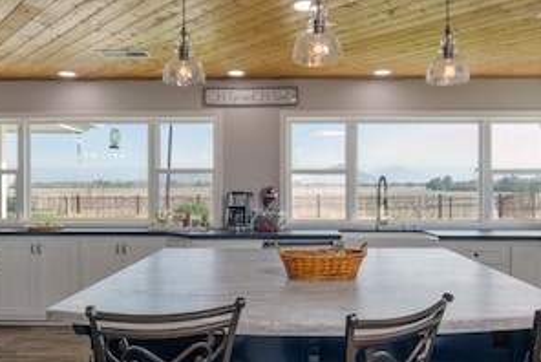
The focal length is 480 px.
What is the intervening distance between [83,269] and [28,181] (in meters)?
1.30

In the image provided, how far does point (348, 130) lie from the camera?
516cm

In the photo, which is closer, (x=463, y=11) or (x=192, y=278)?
(x=192, y=278)

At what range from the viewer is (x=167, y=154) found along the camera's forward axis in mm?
5311

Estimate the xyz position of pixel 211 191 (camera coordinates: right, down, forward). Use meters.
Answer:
(-0.64, 0.11, 5.28)

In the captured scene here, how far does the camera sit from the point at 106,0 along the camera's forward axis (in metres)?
2.97

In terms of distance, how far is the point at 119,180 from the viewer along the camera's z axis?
535 centimetres

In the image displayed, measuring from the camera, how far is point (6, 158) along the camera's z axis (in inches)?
212

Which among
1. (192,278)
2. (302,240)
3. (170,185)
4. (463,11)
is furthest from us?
(170,185)

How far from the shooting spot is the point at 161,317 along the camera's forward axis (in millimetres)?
1352

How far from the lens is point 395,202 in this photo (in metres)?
5.13

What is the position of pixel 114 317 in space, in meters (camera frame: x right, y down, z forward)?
(-0.44, 0.38, 1.36)

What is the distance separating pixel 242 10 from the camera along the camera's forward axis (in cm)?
312

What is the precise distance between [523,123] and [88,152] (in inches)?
184

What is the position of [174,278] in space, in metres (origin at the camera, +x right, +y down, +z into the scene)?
(-0.45, 0.46, 2.28)

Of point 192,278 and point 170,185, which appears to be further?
point 170,185

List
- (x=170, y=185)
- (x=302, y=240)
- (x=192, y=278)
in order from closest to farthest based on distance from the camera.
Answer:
(x=192, y=278), (x=302, y=240), (x=170, y=185)

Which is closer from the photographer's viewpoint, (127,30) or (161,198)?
(127,30)

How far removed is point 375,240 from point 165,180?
2441 millimetres

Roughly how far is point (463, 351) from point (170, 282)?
130 centimetres

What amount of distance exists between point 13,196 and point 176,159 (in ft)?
6.04

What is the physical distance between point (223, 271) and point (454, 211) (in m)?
3.40

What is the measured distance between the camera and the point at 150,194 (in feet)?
17.3
